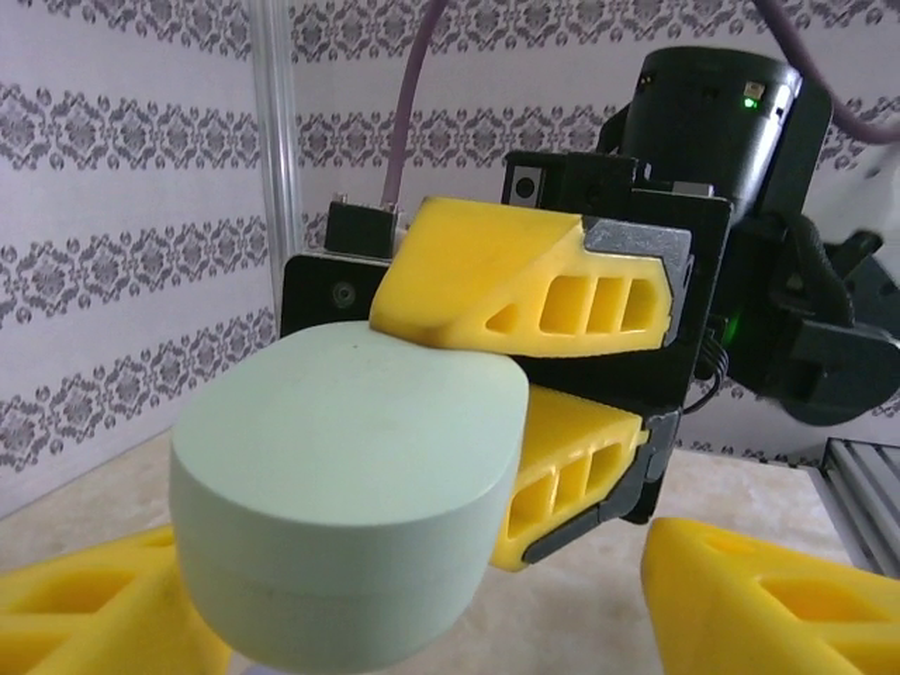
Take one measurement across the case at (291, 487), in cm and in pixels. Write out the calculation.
Actual size ≈ 3.6 cm
Opposite edges: (171, 457), (495, 539)
Size in pixels = √((495 − 171)² + (539 − 457)²) = 334 px
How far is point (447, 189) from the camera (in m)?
0.723
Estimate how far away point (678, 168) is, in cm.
19.6
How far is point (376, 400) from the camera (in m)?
0.069
